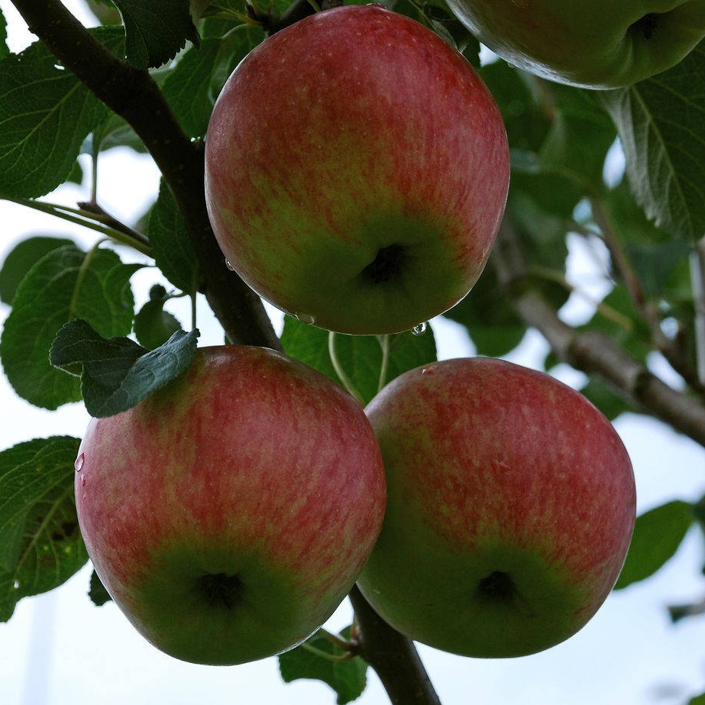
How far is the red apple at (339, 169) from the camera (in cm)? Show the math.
Edges: (357, 6), (357, 334)
True span: about 7.5 cm
Apparent span = 334 - 6 = 328 px
Focal length: about 2850 px
Depth = focal length * true span / apparent span = 2850 * 7.5 / 328 = 65.2 cm
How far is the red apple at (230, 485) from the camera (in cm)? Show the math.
Edges: (232, 344), (232, 666)
True span: about 7.4 cm
Apparent span = 666 - 344 = 322 px
Depth = focal length * true span / apparent span = 2850 * 7.4 / 322 = 65.5 cm
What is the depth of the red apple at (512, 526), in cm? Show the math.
Edges: (495, 358), (495, 659)
True span: about 7.2 cm
Apparent span = 659 - 358 = 301 px
Depth = focal length * true span / apparent span = 2850 * 7.2 / 301 = 68.2 cm
